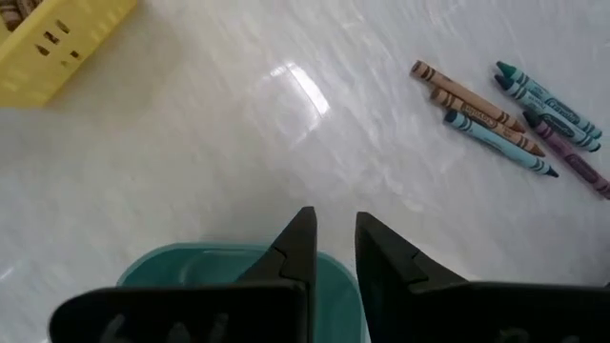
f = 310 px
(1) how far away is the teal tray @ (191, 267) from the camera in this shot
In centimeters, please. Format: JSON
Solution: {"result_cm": 17.7}
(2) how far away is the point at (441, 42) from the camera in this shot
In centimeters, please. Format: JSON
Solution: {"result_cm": 21.3}
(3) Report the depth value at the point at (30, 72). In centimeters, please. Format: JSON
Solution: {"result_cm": 14.0}
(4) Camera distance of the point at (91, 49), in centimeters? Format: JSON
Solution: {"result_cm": 17.0}
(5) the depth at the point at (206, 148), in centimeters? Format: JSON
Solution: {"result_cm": 18.5}
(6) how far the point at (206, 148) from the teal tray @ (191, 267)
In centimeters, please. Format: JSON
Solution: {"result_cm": 7.0}
